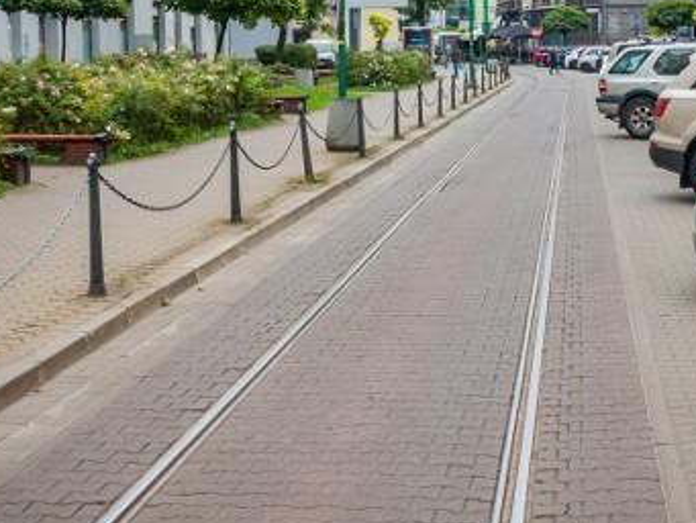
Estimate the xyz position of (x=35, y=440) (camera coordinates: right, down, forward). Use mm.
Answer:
(-1482, 845, 6943)

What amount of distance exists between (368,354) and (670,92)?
891 centimetres

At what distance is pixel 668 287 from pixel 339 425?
4.48 meters

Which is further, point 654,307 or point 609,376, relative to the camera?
point 654,307

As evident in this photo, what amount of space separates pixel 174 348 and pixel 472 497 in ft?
11.4

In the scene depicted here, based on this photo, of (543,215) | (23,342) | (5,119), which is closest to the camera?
(23,342)

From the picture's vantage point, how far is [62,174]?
60.9ft

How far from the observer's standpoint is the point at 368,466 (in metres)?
6.26

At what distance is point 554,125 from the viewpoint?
102ft

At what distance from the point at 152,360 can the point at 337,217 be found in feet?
23.3

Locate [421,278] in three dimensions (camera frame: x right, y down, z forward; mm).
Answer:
(587, 135, 11218)

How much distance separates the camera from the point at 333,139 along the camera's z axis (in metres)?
22.9

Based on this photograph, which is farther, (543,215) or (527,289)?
(543,215)

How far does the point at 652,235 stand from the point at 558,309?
3.95 m

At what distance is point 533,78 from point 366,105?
124ft

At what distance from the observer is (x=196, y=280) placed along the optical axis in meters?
11.3

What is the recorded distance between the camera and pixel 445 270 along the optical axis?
38.0 feet

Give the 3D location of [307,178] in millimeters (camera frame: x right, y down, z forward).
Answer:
(-518, -1068, 18228)

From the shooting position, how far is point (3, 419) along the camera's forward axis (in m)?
7.31

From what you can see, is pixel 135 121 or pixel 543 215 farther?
pixel 135 121

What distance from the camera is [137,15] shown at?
54.1 meters

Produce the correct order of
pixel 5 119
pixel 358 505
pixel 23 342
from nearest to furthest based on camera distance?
pixel 358 505
pixel 23 342
pixel 5 119

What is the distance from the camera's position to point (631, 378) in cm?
777
